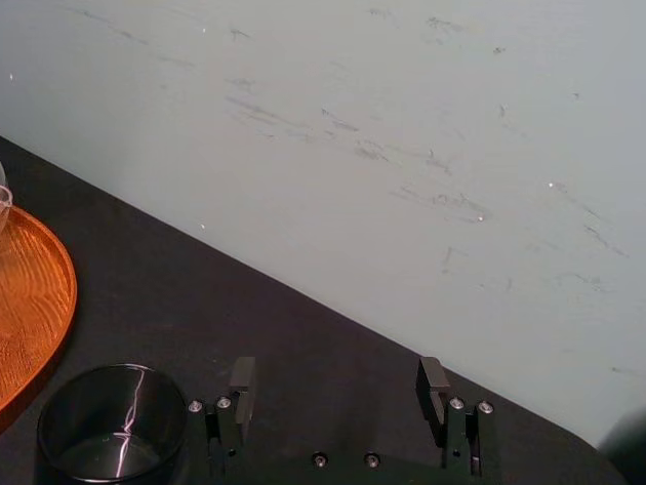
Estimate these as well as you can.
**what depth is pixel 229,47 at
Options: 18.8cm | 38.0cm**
38.0cm

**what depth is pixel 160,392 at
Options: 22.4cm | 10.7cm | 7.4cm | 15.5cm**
22.4cm

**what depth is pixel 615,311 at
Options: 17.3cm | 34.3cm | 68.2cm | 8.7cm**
34.3cm

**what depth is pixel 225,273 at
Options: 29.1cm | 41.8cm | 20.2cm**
41.8cm

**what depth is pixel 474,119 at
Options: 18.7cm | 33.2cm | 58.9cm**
33.2cm

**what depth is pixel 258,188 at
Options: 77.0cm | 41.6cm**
41.6cm

